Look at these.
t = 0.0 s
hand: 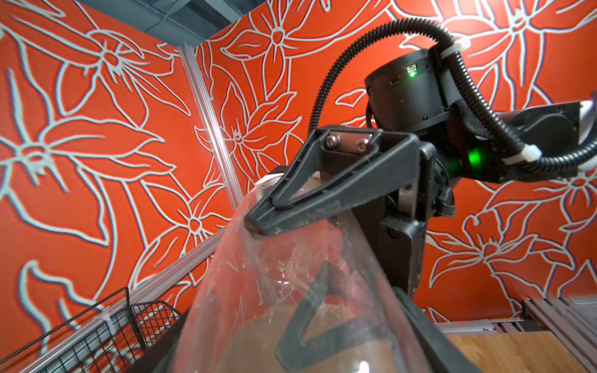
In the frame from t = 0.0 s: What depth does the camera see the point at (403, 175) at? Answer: 11.3 centimeters
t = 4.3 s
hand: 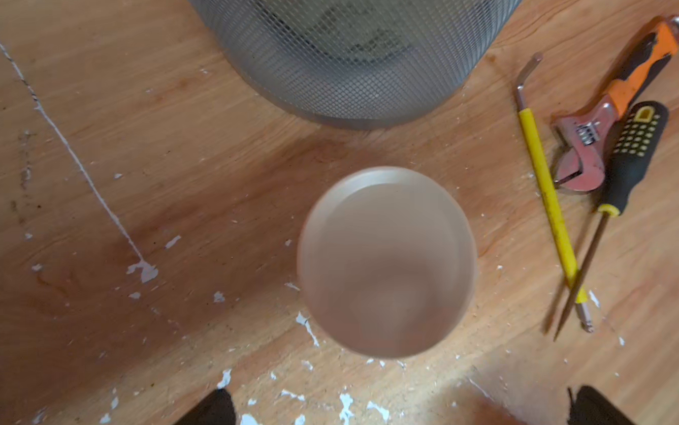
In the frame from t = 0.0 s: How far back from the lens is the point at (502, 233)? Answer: 54.3 centimeters
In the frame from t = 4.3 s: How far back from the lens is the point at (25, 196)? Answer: 24.1 centimeters
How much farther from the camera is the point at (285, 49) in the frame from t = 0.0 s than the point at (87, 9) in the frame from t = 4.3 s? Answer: 33.2 centimeters
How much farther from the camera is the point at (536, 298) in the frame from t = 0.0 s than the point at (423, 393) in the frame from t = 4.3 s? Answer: 34.1 centimeters
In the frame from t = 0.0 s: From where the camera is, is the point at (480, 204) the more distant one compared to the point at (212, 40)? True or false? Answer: false
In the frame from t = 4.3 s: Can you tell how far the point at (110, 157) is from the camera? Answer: 24.5 centimeters
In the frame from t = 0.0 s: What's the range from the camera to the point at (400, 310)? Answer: 7.4 centimeters
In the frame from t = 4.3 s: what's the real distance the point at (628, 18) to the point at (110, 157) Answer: 42.9 centimeters
